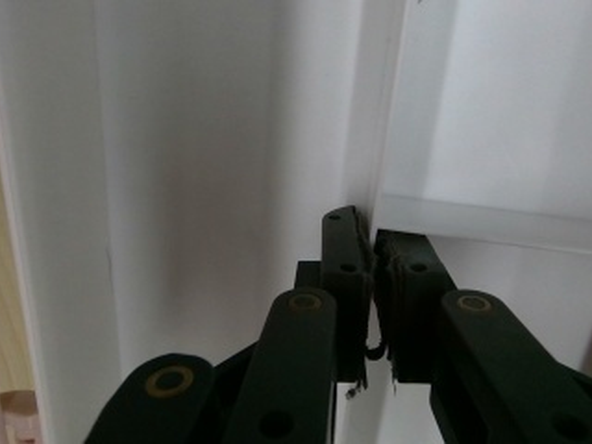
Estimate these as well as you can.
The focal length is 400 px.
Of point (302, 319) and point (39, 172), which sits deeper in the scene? It would be point (39, 172).
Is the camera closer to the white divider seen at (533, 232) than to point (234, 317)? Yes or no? yes
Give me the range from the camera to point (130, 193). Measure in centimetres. Roughly 17.0 cm.
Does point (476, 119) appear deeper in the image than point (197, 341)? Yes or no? no
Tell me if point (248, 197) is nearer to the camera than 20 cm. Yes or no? yes
